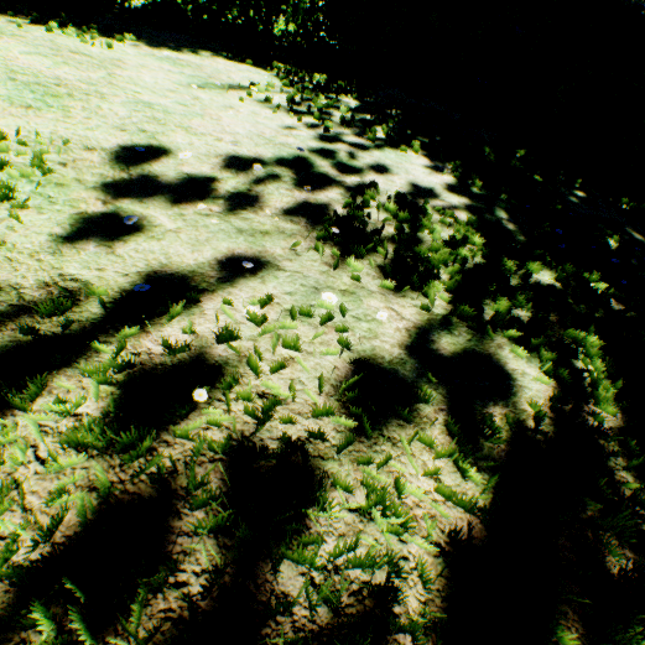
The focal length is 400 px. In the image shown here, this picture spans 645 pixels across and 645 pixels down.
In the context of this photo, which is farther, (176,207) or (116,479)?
(176,207)

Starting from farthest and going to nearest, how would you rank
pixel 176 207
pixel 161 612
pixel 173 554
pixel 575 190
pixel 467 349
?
pixel 575 190, pixel 176 207, pixel 467 349, pixel 173 554, pixel 161 612

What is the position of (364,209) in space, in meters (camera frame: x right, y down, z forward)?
(0.35, -0.91, 3.13)

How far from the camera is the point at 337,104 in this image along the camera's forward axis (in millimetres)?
5531

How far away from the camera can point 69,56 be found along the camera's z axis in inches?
170

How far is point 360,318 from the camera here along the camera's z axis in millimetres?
2117

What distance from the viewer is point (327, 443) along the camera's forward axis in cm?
156

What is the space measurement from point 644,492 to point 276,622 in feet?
5.27

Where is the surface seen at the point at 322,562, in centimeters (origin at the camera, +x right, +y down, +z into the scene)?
(0, 75, 127)

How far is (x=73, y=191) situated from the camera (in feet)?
8.41

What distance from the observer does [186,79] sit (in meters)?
4.69

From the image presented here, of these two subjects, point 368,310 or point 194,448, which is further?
point 368,310

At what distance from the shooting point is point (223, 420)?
1.54m

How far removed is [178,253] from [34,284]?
0.68m

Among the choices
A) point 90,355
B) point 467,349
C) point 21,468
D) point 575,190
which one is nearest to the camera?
point 21,468

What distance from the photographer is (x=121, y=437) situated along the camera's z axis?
1.47 metres

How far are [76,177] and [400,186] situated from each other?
8.52 ft

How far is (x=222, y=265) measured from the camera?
2.25m

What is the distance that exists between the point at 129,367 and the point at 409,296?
5.00ft

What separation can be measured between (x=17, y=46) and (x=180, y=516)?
524 centimetres

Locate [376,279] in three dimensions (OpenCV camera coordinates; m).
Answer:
(0.34, -0.27, 2.43)

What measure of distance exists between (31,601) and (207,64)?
6.20m

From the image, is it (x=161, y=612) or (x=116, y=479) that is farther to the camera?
(x=116, y=479)
